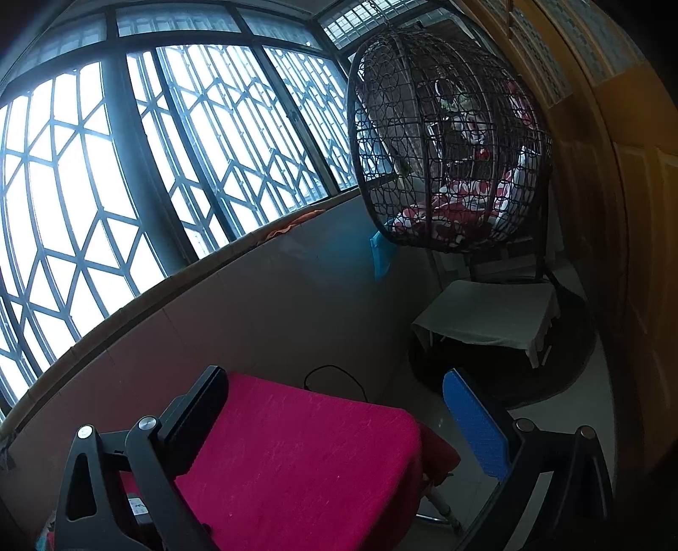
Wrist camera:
> How far off is point <465, 499> from whoever took this picture? Measure in cm.
56.7 cm
> How far off is point <280, 173> from whoever took this picture? Measure in cm.
123.7 cm
> How far off is point <332, 430> from whoever took this picture? Measure in cm.
35.1 cm
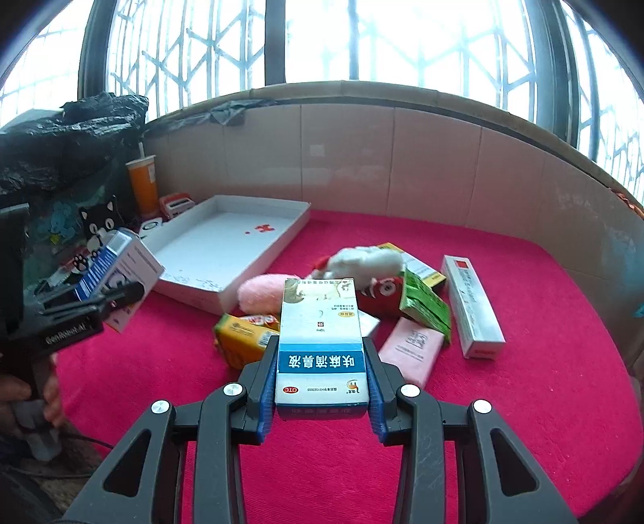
> How far off is point <199, 205> from whoever took this picture? Measure in cm.
50.0 cm
> How far off is point <431, 226> from whoever took this picture? Measure in cm.
49.8 cm
> How far off is point <313, 415> from whoever took this picture? Measure in cm.
8.8 cm
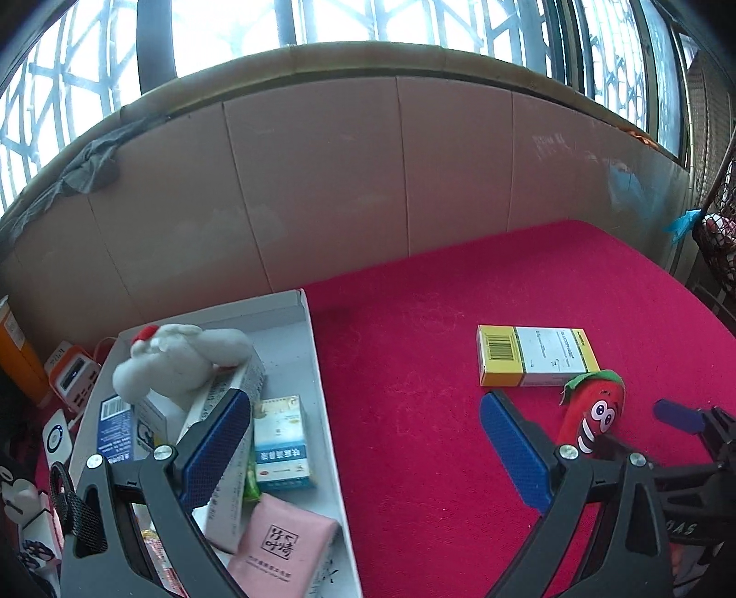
> How far off is point <493, 523> from whoever took this picture? Measure in cm.
13.3 cm
> How far off is point <565, 506> from whoever took this picture? Measure in cm.
4.2 cm
> How far off is point <514, 438> from whoever took this picture? Measure in cm.
7.7 cm
